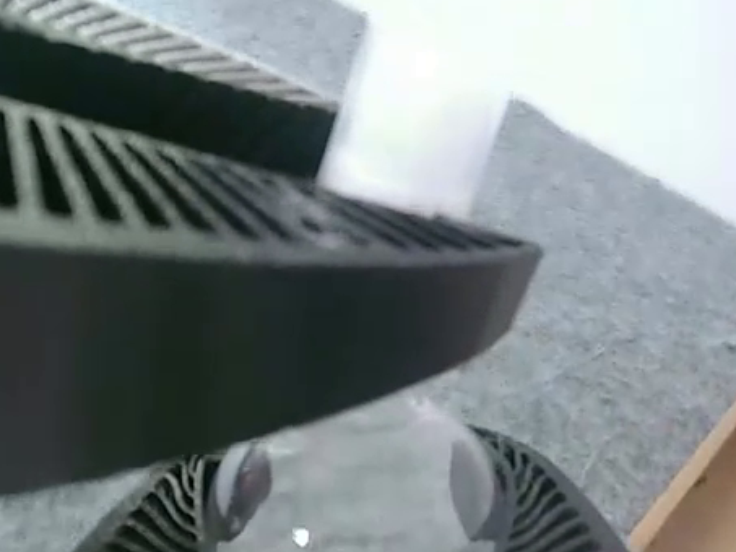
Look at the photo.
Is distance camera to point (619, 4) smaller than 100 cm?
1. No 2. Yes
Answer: 2.
